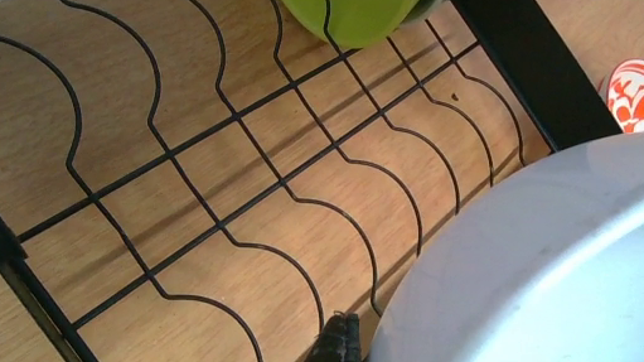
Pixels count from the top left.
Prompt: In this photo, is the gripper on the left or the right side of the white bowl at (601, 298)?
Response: Left.

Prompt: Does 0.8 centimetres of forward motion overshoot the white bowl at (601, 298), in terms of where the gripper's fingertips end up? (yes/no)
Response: No.

